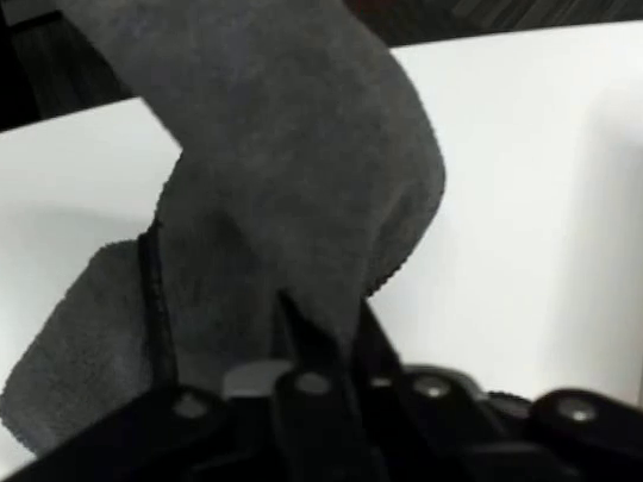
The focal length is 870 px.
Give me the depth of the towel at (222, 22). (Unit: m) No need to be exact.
0.15 m
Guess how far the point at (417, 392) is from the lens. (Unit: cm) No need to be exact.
13 cm
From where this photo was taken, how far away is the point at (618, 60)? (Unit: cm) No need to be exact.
40 cm
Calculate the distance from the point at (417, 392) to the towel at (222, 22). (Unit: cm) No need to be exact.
7 cm
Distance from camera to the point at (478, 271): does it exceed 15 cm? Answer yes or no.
yes
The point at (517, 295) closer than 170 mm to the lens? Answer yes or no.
no
